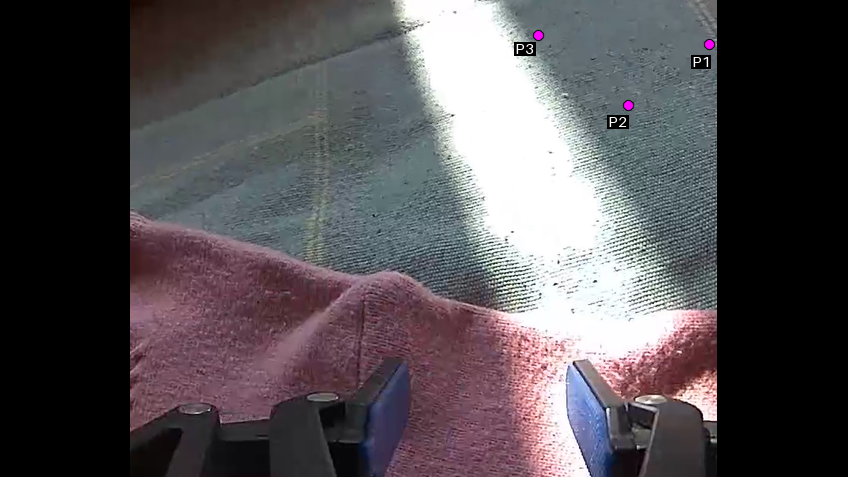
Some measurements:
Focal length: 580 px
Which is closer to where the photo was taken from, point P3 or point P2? Point P2 is closest.
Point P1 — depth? I'd estimate 22.7 centimetres.
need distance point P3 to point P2 roughly 6.3 centimetres
